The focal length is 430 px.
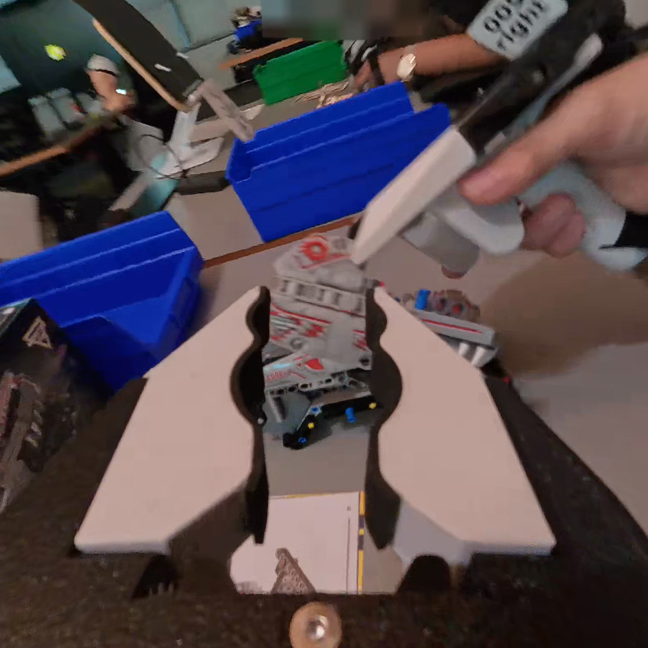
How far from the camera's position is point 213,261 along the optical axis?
611 millimetres

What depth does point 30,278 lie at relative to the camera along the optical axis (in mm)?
553

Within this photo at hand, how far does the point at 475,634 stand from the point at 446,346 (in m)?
0.07

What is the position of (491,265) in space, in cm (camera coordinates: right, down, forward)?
(16.0, -5.6, 41.3)

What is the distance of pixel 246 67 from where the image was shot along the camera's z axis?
103.61 inches

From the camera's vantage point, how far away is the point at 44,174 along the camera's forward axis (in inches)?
119.51

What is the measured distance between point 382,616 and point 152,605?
1.10 inches

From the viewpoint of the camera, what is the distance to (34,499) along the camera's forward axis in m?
0.07

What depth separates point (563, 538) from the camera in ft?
0.21

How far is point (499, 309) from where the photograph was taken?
36.3 cm

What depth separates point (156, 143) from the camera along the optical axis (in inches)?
143.82

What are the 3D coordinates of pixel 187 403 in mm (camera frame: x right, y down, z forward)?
(-28, 16, 87)

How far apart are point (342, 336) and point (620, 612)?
0.14m

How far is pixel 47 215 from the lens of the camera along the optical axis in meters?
3.14

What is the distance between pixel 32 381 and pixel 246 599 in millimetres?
303

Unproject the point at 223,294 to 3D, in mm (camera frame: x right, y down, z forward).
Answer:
(-124, -35, 527)
